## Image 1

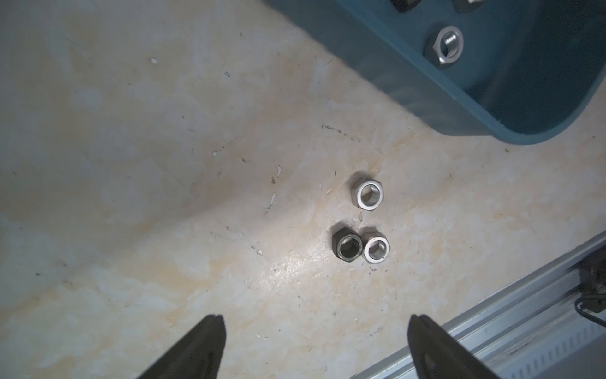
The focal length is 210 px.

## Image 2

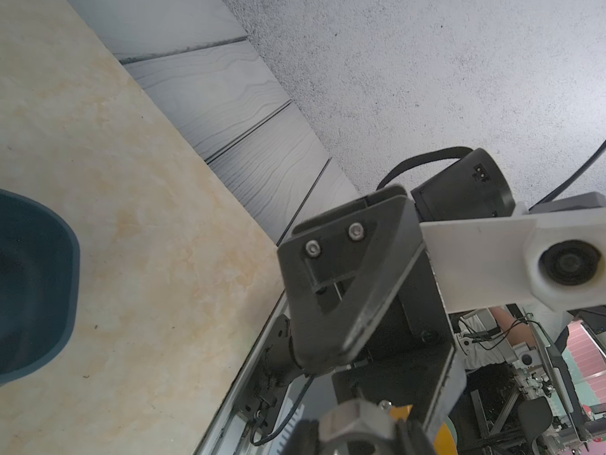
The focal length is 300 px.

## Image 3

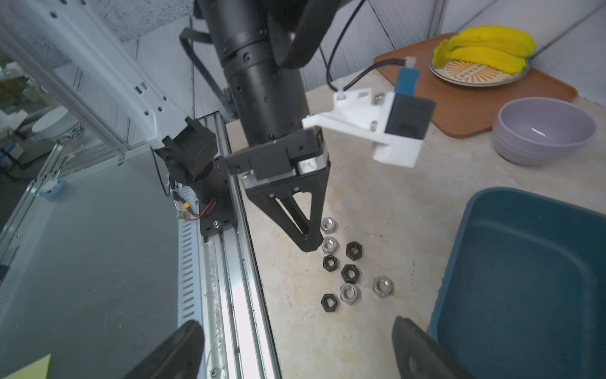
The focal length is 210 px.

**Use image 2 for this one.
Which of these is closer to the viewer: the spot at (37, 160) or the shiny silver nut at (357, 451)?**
the shiny silver nut at (357, 451)

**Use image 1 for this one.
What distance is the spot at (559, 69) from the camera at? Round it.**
6 inches

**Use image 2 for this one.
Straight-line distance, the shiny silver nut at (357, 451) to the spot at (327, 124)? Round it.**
26 inches

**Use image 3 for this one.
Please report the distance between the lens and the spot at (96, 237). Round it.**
17 inches

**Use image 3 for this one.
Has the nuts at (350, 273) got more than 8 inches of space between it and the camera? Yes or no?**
yes

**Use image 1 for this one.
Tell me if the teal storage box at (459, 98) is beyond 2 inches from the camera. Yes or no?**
yes

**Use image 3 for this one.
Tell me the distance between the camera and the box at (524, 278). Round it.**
11 inches

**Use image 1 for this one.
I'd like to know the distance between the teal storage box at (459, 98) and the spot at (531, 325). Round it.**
12 inches

